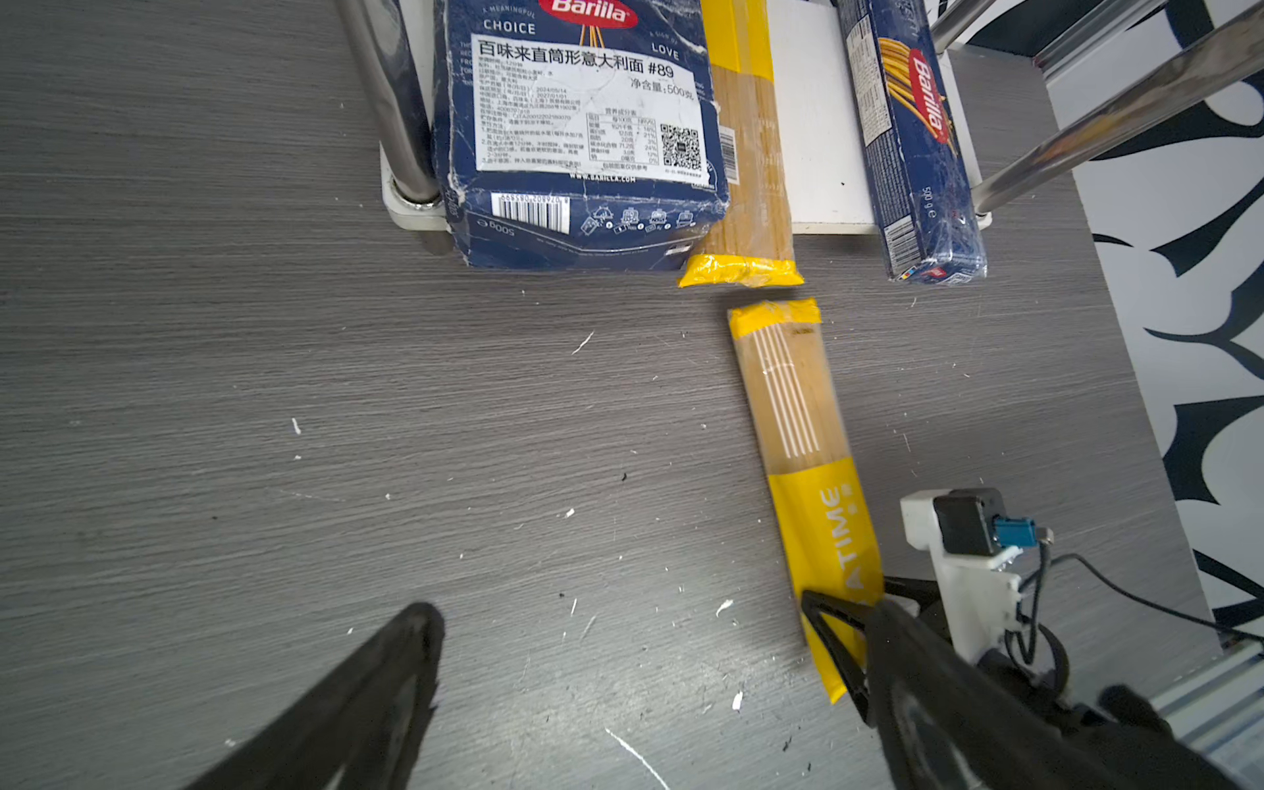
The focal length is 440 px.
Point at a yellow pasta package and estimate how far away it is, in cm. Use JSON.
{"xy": [793, 395], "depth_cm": 33.5}
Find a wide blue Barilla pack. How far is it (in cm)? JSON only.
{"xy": [582, 137], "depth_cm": 21.6}
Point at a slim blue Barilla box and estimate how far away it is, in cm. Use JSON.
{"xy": [908, 137], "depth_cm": 34.7}
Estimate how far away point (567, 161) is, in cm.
21.2
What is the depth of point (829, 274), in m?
0.428
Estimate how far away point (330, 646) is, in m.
0.256
